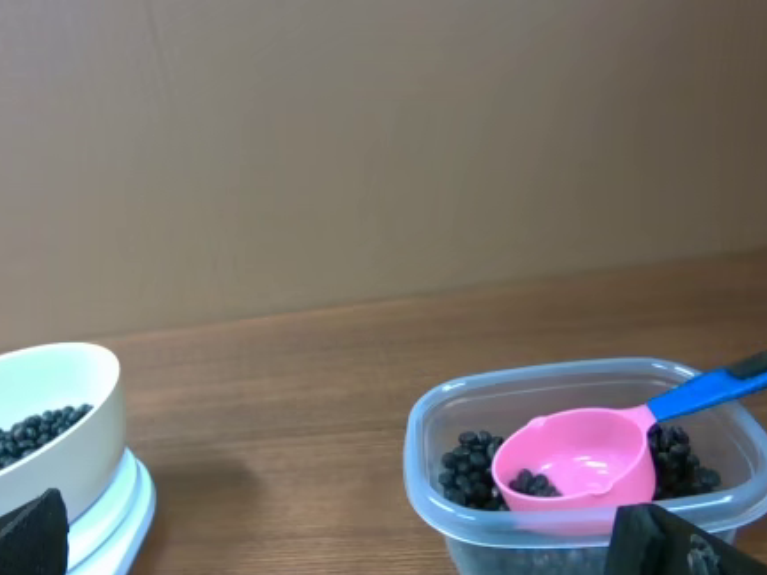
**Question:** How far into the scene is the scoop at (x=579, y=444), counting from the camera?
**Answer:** Somewhere near 28.9 centimetres.

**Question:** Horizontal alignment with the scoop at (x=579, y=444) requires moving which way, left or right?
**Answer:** I'm going with right.

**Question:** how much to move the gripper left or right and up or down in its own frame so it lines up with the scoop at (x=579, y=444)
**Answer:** It's 11.6 centimetres right and 10.7 centimetres down.

